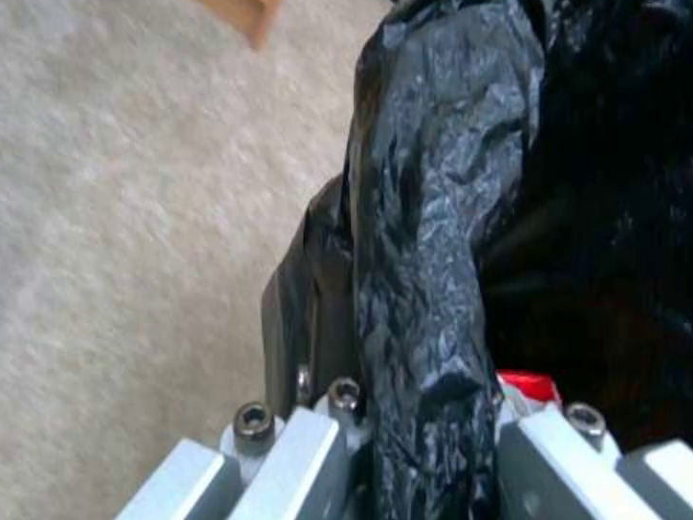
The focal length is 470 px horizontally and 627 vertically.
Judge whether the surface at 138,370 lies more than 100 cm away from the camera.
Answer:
No.
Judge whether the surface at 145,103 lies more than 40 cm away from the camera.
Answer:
Yes.
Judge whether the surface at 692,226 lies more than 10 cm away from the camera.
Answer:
Yes.
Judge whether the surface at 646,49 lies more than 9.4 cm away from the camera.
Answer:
Yes.
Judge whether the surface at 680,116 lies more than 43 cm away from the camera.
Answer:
No.
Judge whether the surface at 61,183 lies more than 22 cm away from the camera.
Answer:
Yes.
